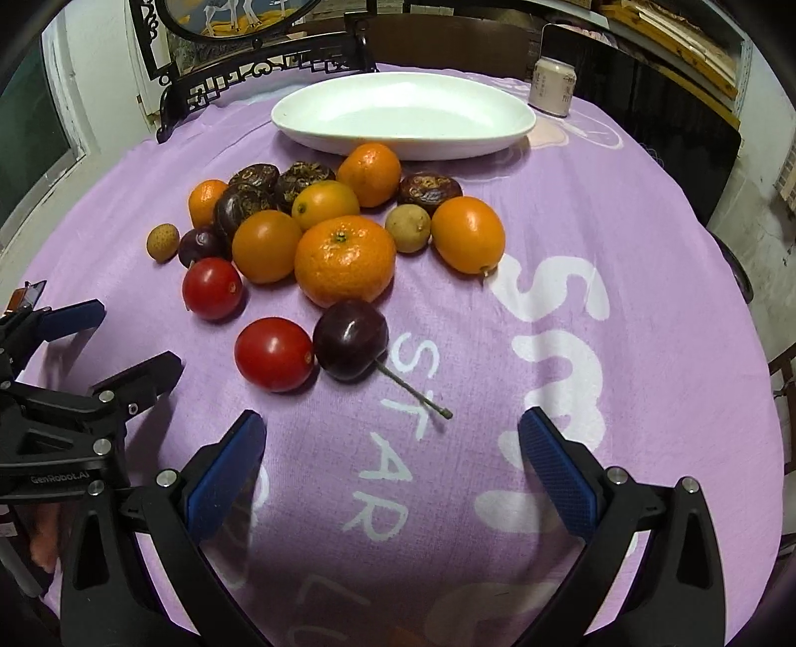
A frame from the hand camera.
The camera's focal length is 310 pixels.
What width must the gripper clear to close on the dark cherry near <352, 333> (cm)?

approximately 3 cm

I'd like the distance from the camera to the dark cherry near <352, 333>. Use cm.

approximately 11 cm

